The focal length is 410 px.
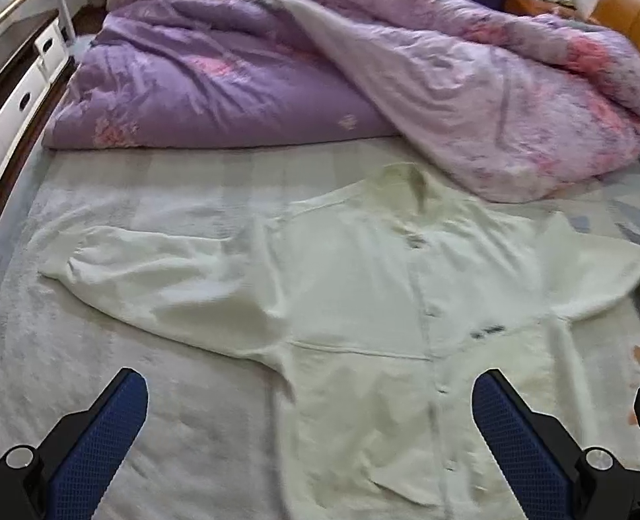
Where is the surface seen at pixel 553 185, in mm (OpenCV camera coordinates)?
(530, -166, 798)

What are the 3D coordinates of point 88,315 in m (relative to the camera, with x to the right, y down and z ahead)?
(-0.384, 0.092, 0.590)

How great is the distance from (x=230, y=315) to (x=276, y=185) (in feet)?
0.955

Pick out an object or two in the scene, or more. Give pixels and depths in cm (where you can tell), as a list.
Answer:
- purple quilt (343, 79): 85.1 cm
- bed (152, 428)

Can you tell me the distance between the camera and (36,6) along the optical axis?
1672 mm

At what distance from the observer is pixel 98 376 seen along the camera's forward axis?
0.537 metres

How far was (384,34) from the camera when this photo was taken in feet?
2.870

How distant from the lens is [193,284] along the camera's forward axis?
0.645m

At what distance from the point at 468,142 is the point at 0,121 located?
182.6 centimetres

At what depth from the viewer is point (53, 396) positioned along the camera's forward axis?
1.664 ft

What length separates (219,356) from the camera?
0.583m

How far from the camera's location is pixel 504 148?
806 millimetres

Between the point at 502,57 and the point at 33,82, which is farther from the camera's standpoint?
the point at 33,82

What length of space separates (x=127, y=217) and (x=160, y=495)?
1.650 feet

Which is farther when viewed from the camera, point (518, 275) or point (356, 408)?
point (518, 275)

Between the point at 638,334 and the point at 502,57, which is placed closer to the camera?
the point at 638,334

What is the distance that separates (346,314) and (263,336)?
0.136 m

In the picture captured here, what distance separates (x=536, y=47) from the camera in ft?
2.776
